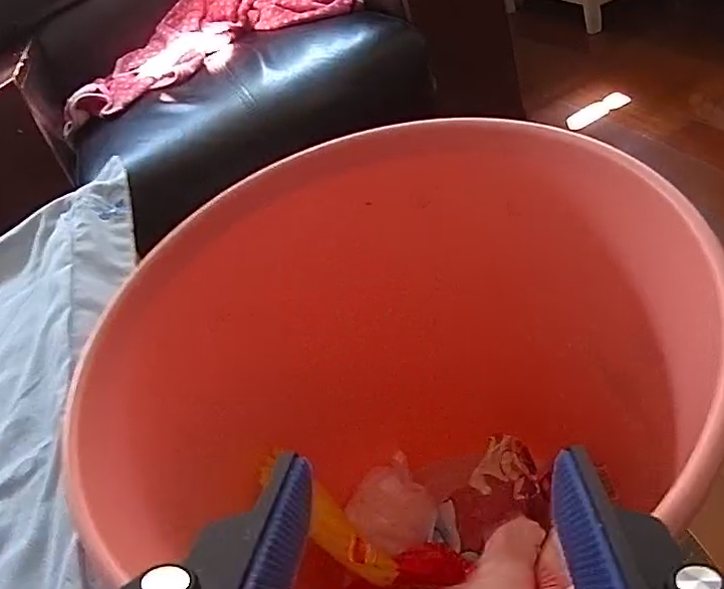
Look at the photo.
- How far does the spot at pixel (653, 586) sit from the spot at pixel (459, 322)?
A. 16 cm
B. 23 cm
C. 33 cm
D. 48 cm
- B. 23 cm
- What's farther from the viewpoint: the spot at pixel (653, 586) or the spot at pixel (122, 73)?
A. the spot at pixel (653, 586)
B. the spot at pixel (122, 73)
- B. the spot at pixel (122, 73)
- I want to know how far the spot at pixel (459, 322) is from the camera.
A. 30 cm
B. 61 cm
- A. 30 cm
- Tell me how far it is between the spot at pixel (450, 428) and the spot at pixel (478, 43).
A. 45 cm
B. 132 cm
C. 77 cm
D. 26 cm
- C. 77 cm
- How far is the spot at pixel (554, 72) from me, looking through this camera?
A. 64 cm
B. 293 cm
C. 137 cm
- C. 137 cm
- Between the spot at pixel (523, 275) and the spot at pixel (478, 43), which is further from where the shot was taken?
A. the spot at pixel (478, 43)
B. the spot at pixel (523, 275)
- A. the spot at pixel (478, 43)
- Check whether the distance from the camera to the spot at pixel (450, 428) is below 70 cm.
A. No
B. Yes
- B. Yes
